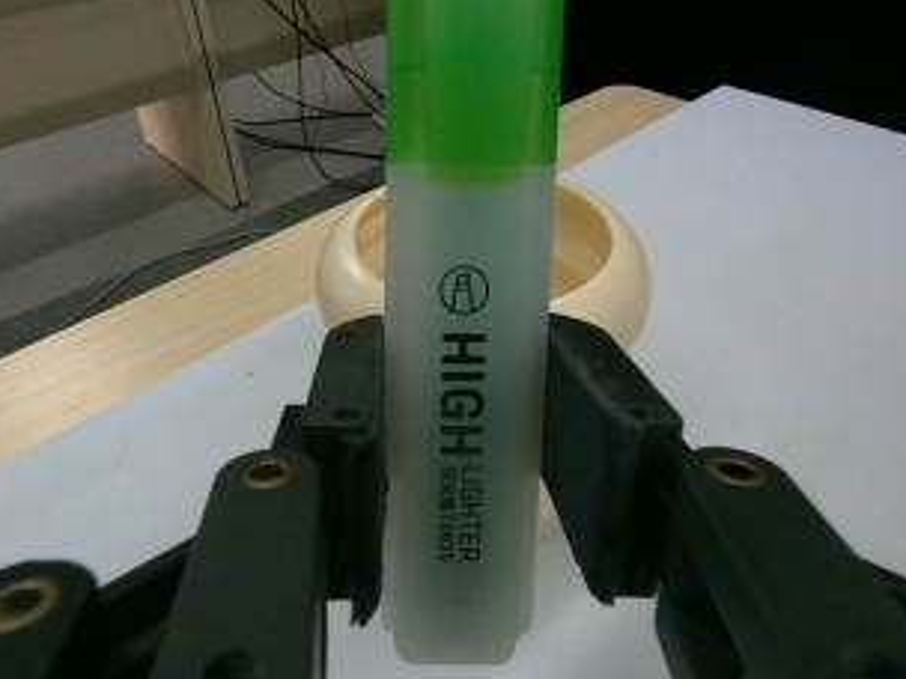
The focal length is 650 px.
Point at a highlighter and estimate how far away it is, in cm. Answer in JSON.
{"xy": [472, 16], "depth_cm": 8.0}
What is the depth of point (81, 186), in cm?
193.5
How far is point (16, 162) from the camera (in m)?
2.08
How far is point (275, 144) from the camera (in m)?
2.06
